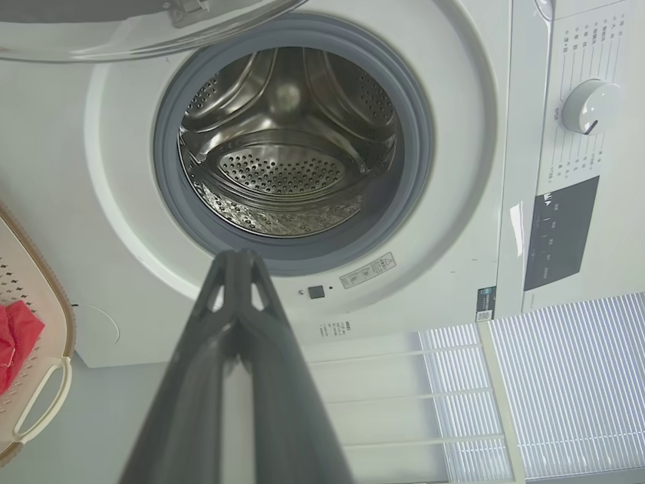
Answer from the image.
Question: Between the point at (334, 272) and the point at (153, 91), what's the distance (centimeters)? Roughly is fine. Use a full sentence.
Answer: The distance from the point at (334, 272) to the point at (153, 91) is 35 cm.

Question: Judging by depth only, is the point at (23, 286) nearer to the viewer than the point at (508, 402)?
Answer: yes

Question: Report the depth value at the point at (334, 272). Use centimeters. Roughly is fine. Use a full sentence.
Answer: The camera's distance to the point at (334, 272) comes out to 58 cm.

Question: How far does the point at (281, 278) lie from the point of view of this shot (centimeters)? Roughly is fine. Use a full sentence.
Answer: The distance between the lens and the point at (281, 278) is 57 cm.

